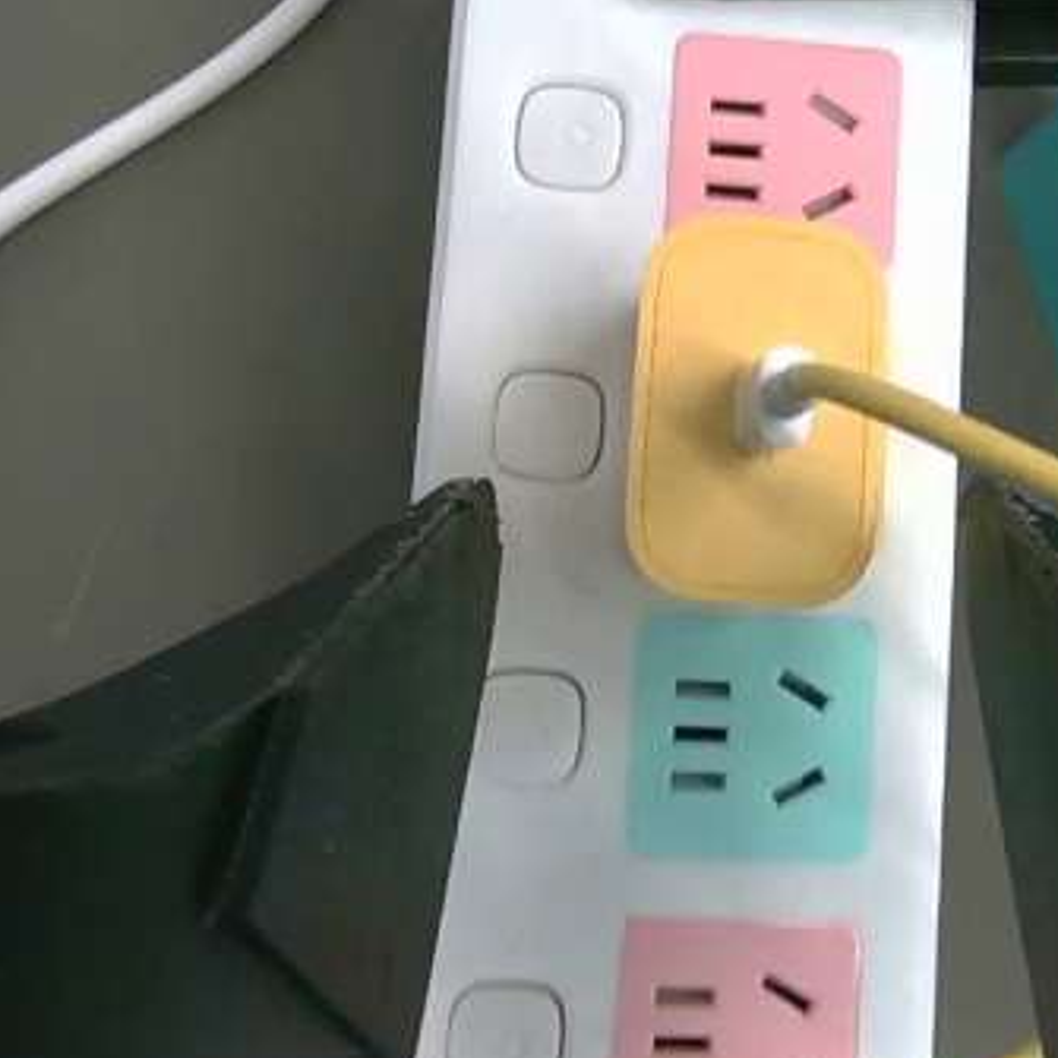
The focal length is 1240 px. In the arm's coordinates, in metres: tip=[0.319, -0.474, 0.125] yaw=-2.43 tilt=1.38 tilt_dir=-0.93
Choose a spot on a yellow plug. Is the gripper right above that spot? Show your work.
Yellow plug: at (724, 522)
Going straight down, the gripper lands at: (724, 508)
Offset right in the image: about -0.003 m
Offset up in the image: about -0.004 m
Image right, in the arm's axes = (cos(yaw), sin(yaw)) = (cos(-2.43), sin(-2.43)) = (-0.757, -0.653)
Image up, in the arm's axes = (-sin(yaw), cos(yaw)) = (0.653, -0.757)
Move = offset right * image right + offset up * image up = -0.003 * (-0.757, -0.653) + (-0.004) * (0.653, -0.757) = (0.000, 0.005) m
New position = tip + move = (0.319, -0.474) + (0.000, 0.005) = (0.319, -0.469) m
Distance to move = sqrt(0.000^2 + 0.005^2) = 0.005 m
Lined up (within 0.02 m)? 0.005 < 0.02, so yes
